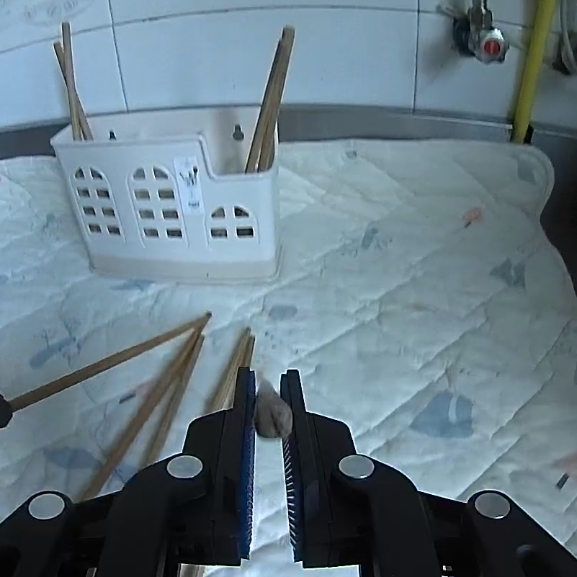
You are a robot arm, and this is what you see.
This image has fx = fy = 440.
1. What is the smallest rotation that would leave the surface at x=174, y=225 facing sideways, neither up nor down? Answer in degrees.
0°.
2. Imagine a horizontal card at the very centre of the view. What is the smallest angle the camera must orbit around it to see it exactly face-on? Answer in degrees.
49°.
